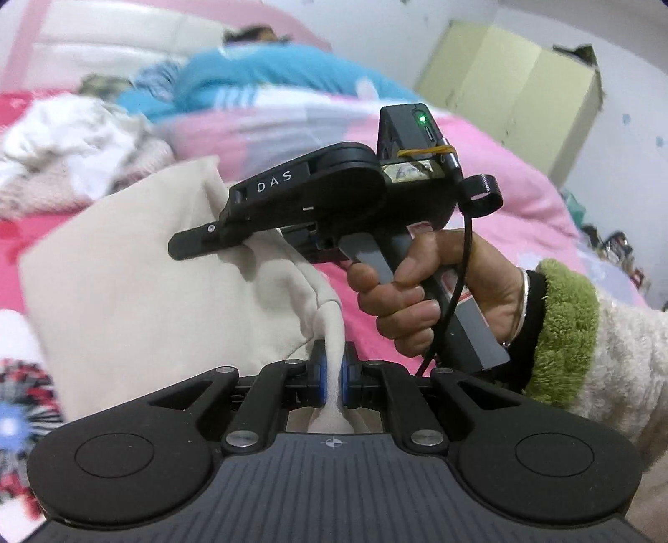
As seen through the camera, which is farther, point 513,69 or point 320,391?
point 513,69

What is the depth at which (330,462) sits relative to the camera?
53mm

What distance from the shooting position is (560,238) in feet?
1.65

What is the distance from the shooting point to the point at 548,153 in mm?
1313

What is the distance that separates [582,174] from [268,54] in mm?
1945

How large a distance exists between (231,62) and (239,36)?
54.1 cm

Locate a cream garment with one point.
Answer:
(125,272)

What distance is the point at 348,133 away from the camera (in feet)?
1.31

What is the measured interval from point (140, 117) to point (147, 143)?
73 millimetres

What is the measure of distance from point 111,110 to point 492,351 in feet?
2.25

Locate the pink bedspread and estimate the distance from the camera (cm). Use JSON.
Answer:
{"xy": [522, 201], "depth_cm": 45.7}

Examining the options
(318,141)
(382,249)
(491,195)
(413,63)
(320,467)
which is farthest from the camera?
(413,63)

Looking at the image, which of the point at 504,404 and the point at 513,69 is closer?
the point at 504,404

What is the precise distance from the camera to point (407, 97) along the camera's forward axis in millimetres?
551

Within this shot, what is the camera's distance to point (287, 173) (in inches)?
5.94

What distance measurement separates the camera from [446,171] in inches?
6.43

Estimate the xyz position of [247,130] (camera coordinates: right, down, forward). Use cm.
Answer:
(-13.4, -21.1, 41.6)

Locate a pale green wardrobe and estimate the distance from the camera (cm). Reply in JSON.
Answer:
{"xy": [522, 92], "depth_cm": 130.7}

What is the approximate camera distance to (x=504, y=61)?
1274mm

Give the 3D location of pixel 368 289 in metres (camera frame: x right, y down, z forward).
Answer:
(0.018, 0.011, 0.184)
